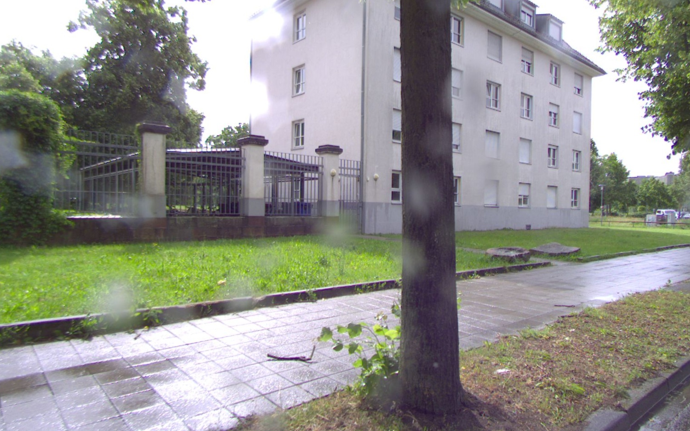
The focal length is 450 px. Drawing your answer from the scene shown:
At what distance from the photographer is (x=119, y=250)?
11.4 metres

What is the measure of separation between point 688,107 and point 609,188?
63.0 metres

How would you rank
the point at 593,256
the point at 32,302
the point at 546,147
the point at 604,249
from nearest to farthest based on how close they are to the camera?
the point at 32,302
the point at 593,256
the point at 604,249
the point at 546,147

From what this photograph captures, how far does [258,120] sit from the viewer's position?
1047 inches

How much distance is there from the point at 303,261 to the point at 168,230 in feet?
21.4

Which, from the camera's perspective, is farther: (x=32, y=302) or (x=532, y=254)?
(x=532, y=254)

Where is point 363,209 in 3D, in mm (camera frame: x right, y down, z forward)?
(791, -240, 19655)

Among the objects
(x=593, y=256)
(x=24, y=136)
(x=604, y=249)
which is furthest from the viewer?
(x=604, y=249)

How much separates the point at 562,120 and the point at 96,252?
3006cm

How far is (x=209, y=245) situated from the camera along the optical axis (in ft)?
42.2

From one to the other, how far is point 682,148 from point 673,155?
178cm

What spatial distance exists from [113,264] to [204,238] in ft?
20.0

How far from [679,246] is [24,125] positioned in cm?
2288

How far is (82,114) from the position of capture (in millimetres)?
28448

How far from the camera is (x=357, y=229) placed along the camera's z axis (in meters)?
19.8

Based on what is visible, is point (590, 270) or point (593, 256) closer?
point (590, 270)

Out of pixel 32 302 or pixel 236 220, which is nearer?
pixel 32 302

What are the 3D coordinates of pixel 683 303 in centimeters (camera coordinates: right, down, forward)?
(512, 128, 681)

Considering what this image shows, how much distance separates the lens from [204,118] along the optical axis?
109 feet

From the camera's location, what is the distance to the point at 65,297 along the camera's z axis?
6.08 metres

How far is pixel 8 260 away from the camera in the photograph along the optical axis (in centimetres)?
934

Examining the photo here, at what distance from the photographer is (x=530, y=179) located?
93.6 feet

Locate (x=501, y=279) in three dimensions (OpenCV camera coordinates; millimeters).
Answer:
(3043, 1198, 8811)
